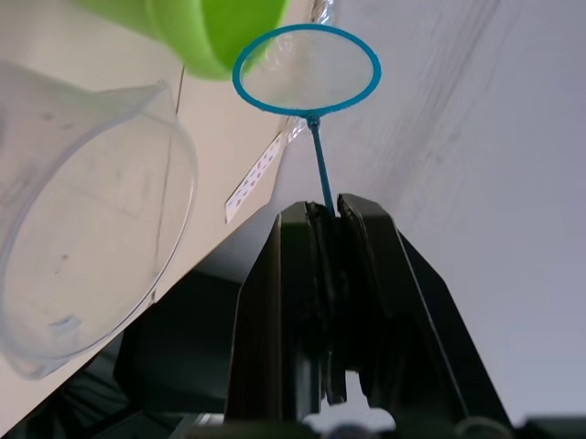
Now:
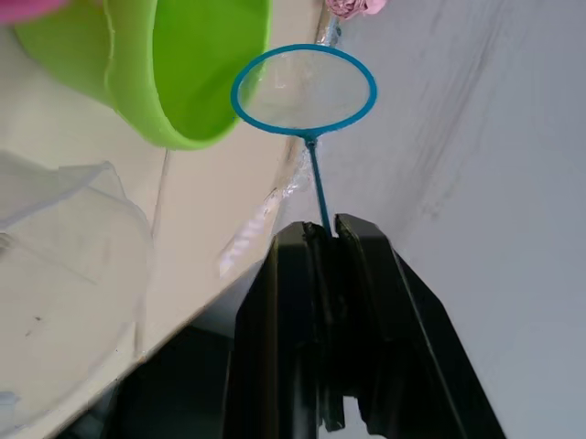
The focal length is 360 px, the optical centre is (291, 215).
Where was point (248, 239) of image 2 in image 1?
[253, 184]
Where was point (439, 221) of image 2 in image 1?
[442, 167]
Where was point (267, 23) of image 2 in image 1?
out of view
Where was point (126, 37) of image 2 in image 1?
out of view
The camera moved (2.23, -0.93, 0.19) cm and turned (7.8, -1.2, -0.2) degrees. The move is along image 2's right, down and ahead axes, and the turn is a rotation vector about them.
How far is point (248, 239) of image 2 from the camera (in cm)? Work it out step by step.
Same point in image 1: (253, 184)
Lens distortion: small
Without the rotation = (253, 184) rotated by (-7.8, 1.2, 0.2) degrees = (261, 233)
Shift in x = 261 - 248 = 13 px
Pixels from centre = 261 - 291 = -30 px
Depth = (focal length * move right - pixels from centre * move ahead) / shift = (360 * 2.23 - (-30) * 0.19) / 13 = (802.8 - (-5.7)) / 13 = 808.5 / 13 = 62.2 cm
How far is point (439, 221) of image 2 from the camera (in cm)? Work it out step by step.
Same point in image 1: (442, 167)
Lens distortion: small
Without the rotation = (442, 167) rotated by (-7.8, 1.2, 0.2) degrees = (450, 217)
Shift in x = 450 - 439 = 11 px
Pixels from centre = 450 - 291 = 159 px
Depth = (focal length * move right - pixels from centre * move ahead) / shift = (360 * 2.23 - 159 * 0.19) / 11 = (802.8 - 30.21) / 11 = 772.59 / 11 = 70.2 cm
